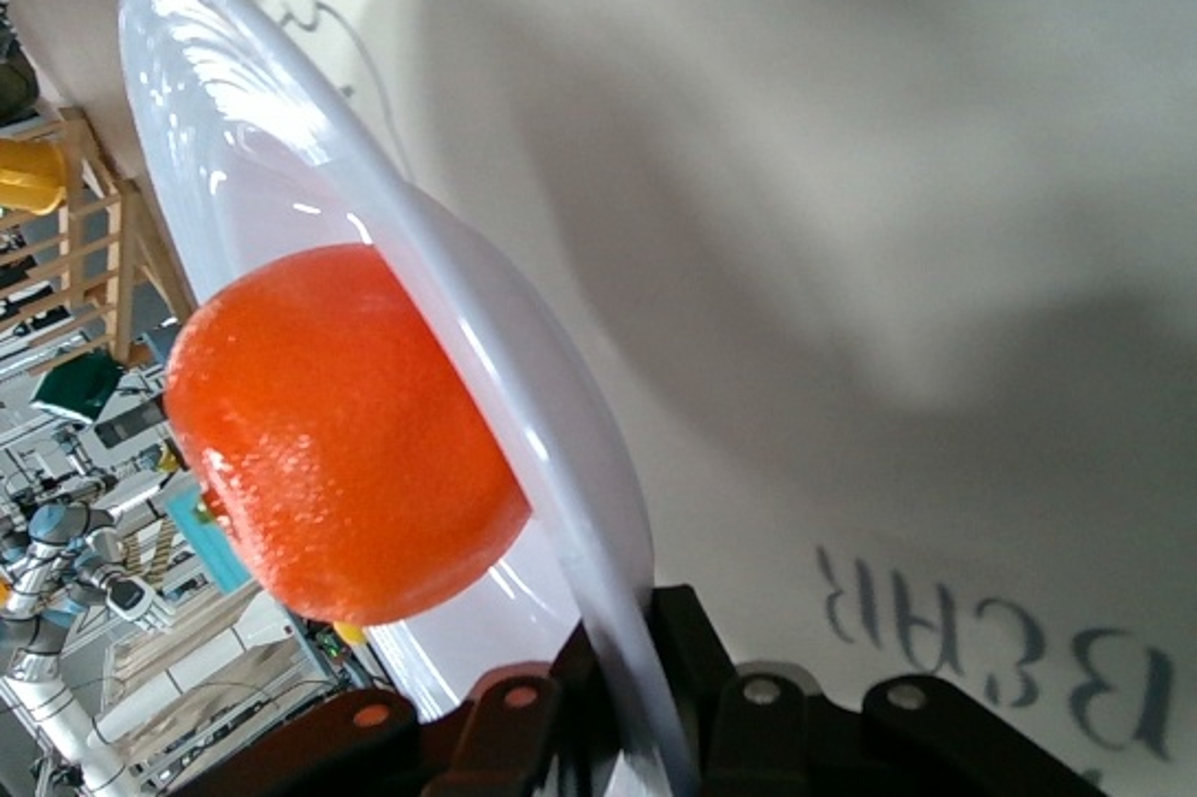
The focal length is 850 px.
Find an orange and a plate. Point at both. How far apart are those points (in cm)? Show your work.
Orange: at (343, 453), depth ≈ 13.8 cm
Plate: at (271, 172), depth ≈ 18.3 cm
Offset in the image plane ≈ 6.4 cm
Depth offset = 18.3 − 13.8 = 4.5 cm
Distance = √(offset in the image plane² + depth offset²) = √(6.4² + 4.5²) = 7.8 cm
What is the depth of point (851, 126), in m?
0.126
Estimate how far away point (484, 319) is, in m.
0.109
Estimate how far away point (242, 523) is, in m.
0.142
